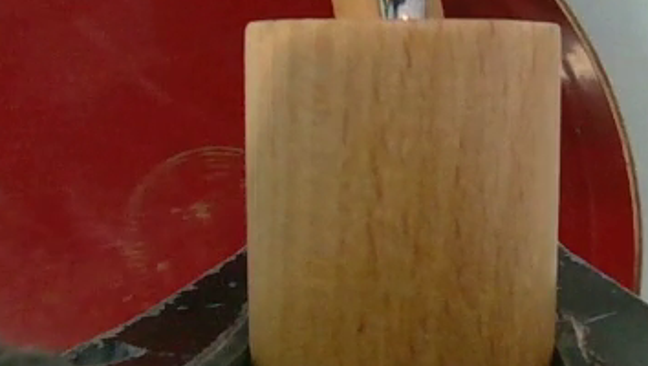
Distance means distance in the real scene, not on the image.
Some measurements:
Let me check the distance from the point at 66,211 to the point at 280,264. A rough figure will do.
=> Roughly 9 inches
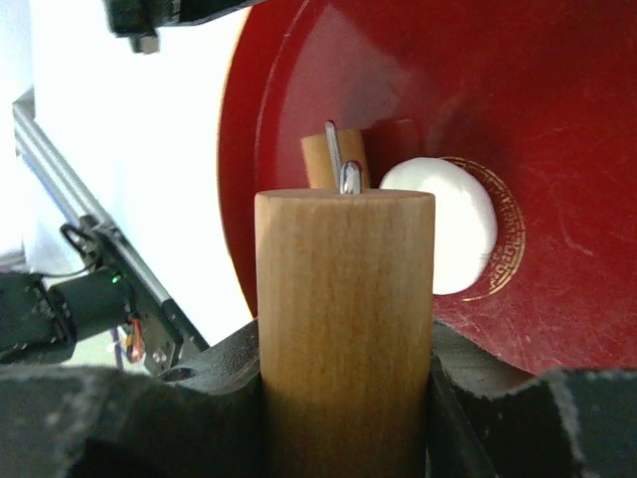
Let me check the distance from the point at 193,341 to the point at 346,196. A rough figure will do.
=> Roughly 14 inches
